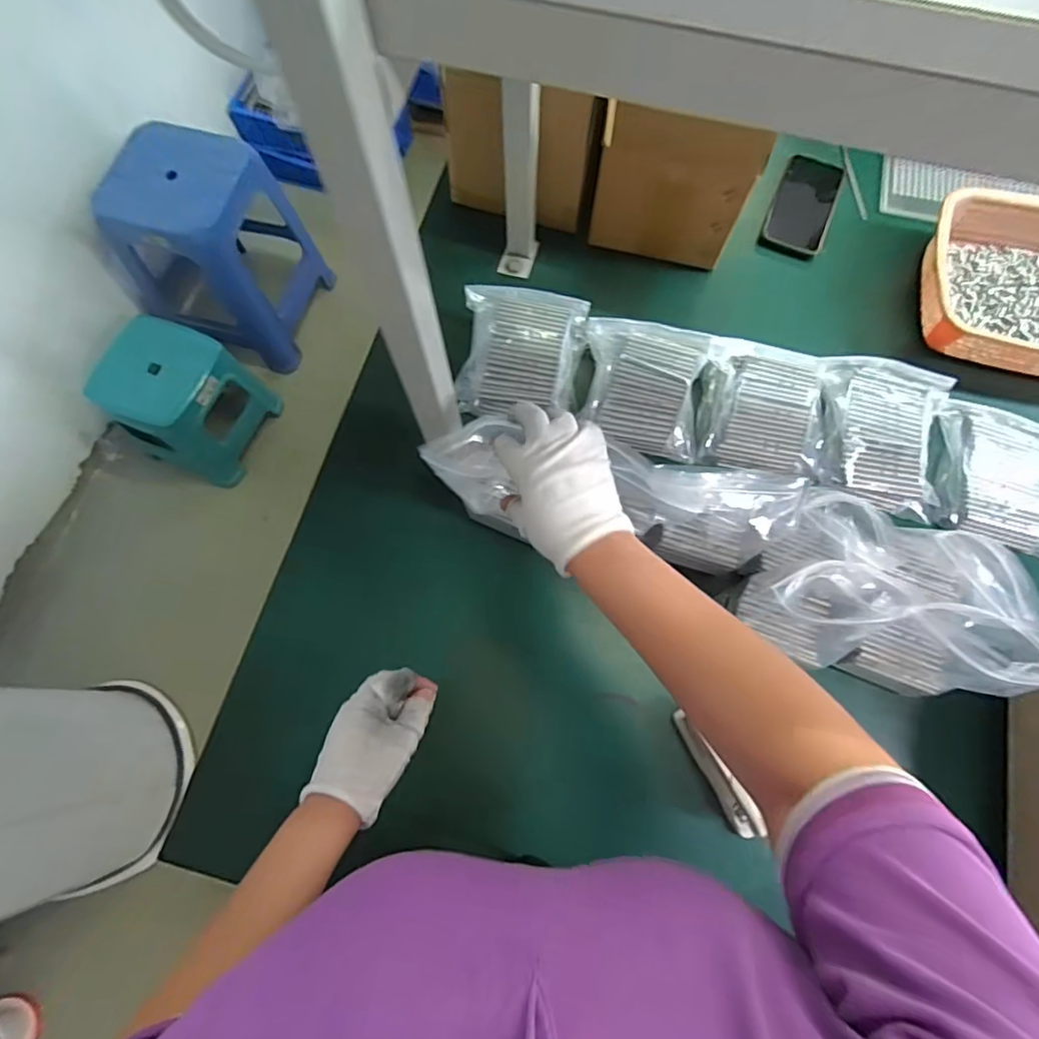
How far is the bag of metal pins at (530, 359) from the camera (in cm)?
64.6
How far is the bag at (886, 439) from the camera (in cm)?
62.4
